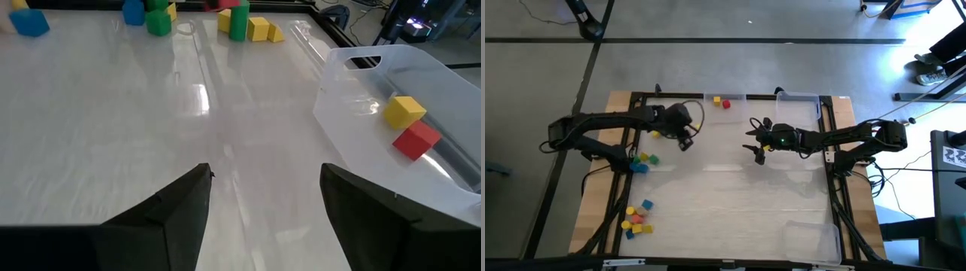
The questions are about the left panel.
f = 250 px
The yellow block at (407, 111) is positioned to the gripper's right.
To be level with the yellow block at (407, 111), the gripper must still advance 20.0 centimeters.
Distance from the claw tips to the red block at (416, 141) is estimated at 25.4 centimeters.
